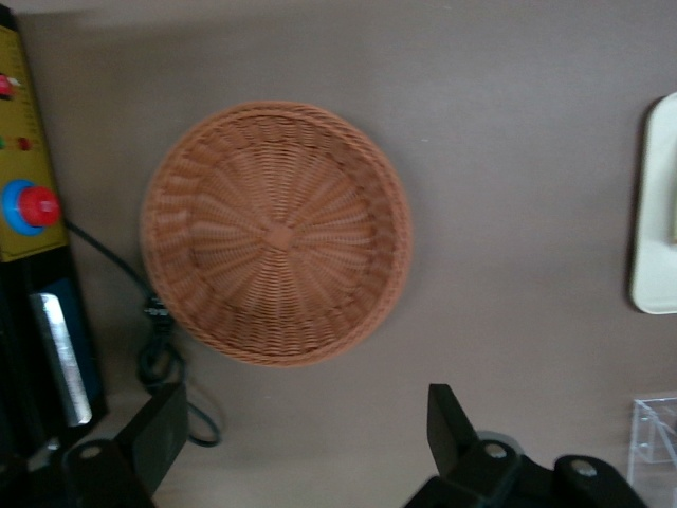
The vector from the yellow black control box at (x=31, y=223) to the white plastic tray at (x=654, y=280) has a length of 0.73 m.
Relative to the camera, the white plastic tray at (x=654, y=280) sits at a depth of 0.51 m.
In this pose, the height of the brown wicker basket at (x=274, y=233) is 0.06 m.
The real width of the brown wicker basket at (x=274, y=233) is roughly 0.29 m.
